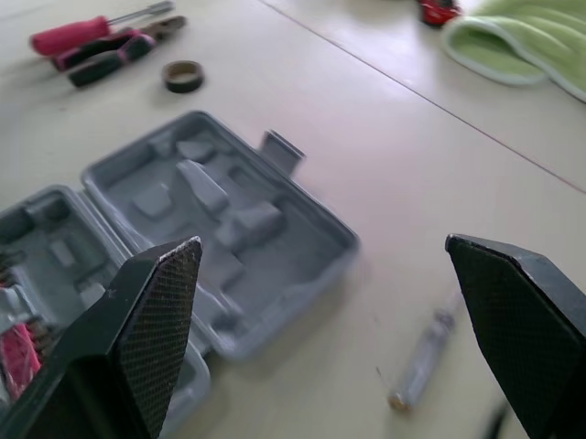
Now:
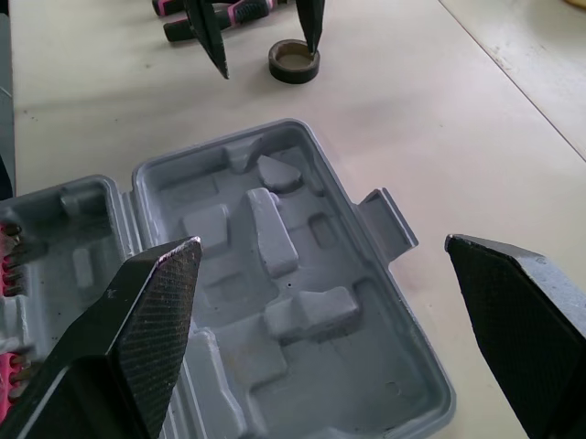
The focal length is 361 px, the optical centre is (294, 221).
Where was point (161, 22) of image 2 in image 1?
[63, 75]
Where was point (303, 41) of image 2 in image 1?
[185, 60]
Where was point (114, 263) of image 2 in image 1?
[90, 243]
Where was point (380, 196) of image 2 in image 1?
[271, 136]
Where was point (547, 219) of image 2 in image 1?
[392, 128]
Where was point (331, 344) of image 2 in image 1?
[270, 243]
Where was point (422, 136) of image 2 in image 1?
[294, 101]
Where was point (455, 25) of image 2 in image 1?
[296, 25]
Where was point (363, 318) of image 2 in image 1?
[287, 221]
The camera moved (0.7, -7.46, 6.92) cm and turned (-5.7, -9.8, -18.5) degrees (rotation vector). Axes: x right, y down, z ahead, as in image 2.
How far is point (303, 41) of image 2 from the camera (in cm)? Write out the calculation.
Same point in image 1: (185, 60)
Lens distortion: small
Without the rotation = (185, 60) rotated by (5.7, 9.8, 18.5) degrees = (308, 2)
Parallax in y = 2 - 41 = -39 px
Pixels from centre = 2 - 221 = -219 px
Depth = (focal length * move down - pixels from centre * move ahead) / parallax = (361 * (-7.46) - (-219) * 6.92) / (-39) = (-2693.06 - (-1515.48)) / (-39) = -1177.58 / (-39) = 30.2 cm
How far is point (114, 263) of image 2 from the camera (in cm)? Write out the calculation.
Same point in image 1: (90, 243)
Lens distortion: small
Without the rotation = (90, 243) rotated by (5.7, 9.8, 18.5) degrees = (172, 155)
Parallax in y = 155 - 263 = -108 px
Pixels from centre = 155 - 221 = -66 px
Depth = (focal length * move down - pixels from centre * move ahead) / parallax = (361 * (-7.46) - (-66) * 6.92) / (-108) = (-2693.06 - (-456.72)) / (-108) = -2236.34 / (-108) = 20.7 cm
